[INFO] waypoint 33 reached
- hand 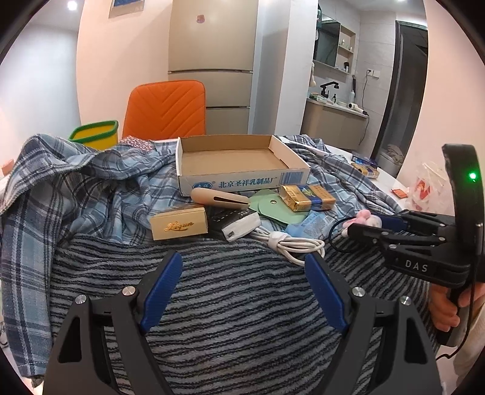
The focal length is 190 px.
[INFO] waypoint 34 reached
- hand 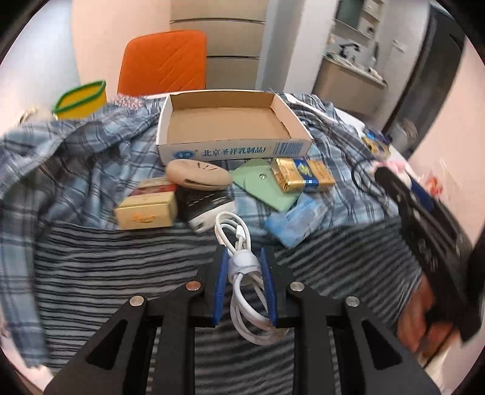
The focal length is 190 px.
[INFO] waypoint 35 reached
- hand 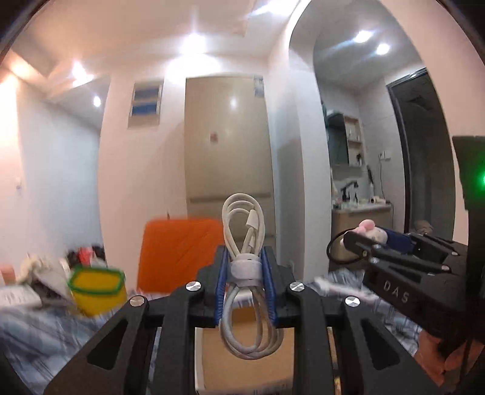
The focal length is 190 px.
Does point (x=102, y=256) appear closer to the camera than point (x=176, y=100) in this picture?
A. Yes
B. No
B

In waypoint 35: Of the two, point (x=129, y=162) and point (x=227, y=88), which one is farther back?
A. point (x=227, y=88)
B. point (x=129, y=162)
B

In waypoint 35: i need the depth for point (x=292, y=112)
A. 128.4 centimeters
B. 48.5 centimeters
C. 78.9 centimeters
A

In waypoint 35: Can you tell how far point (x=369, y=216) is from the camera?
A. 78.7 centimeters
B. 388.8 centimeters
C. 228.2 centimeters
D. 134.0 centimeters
D

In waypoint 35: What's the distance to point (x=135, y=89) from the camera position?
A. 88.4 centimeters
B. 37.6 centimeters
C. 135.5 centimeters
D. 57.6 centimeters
C

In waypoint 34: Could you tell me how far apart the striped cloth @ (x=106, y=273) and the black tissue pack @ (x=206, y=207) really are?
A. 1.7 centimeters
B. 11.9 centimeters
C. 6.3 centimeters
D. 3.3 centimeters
B

